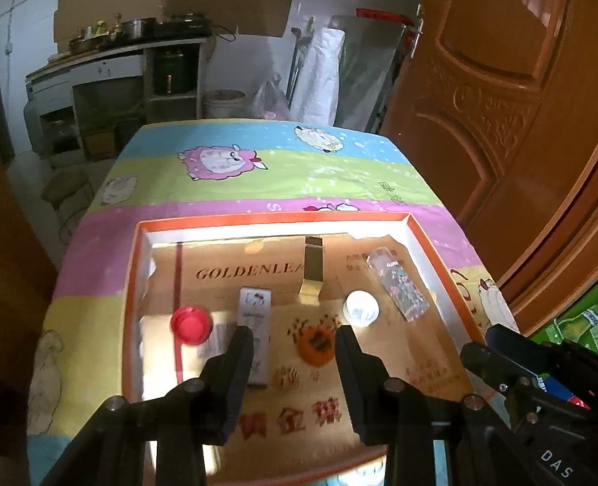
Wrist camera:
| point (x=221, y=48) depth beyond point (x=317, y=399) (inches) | 52 |
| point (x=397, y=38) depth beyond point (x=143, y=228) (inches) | 28 |
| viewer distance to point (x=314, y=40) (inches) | 43 |
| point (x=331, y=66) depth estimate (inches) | 46 |
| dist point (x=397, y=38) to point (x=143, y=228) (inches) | 52 |
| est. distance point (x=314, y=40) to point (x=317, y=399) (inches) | 58 |
